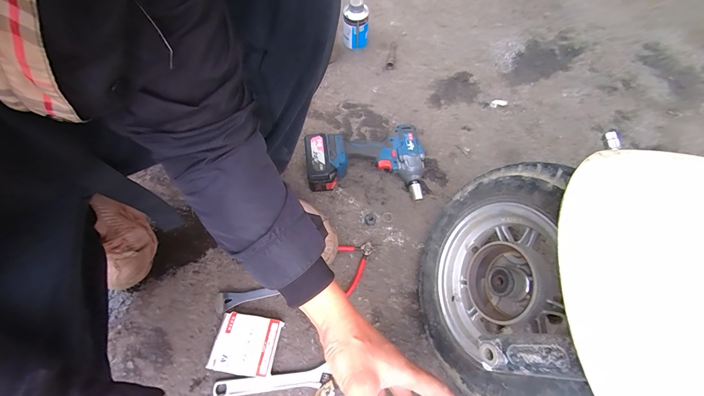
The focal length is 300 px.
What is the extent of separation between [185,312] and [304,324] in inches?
8.86

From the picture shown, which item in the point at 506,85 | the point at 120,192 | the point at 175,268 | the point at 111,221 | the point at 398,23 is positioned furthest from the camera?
the point at 398,23

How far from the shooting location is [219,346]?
1.706ft

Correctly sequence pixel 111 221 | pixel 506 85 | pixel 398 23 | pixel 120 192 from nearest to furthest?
pixel 120 192
pixel 111 221
pixel 506 85
pixel 398 23

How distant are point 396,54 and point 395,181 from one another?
38.7cm

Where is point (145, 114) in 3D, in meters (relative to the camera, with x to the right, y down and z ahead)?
(-0.161, -0.065, 0.233)

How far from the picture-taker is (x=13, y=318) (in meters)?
0.26

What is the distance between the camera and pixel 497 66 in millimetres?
814

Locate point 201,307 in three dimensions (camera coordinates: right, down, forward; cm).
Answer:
(-28.4, 20.8, 56.7)

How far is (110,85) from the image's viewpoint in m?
0.20

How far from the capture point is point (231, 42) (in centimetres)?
23.7

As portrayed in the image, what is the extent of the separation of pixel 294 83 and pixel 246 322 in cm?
42.8

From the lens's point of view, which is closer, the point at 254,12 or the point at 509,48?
the point at 254,12

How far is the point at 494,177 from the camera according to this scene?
458 millimetres

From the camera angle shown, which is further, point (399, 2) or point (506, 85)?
point (399, 2)

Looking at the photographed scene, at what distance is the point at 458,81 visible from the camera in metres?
0.79

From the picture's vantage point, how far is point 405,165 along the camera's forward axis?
0.63m

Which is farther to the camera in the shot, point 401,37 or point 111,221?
point 401,37

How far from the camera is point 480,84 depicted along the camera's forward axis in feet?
2.57

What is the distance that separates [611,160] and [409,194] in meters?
0.41

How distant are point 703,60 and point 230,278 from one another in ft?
4.45

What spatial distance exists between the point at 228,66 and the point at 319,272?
217 mm

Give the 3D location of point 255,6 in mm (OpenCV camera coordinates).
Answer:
(-73, -146, 229)
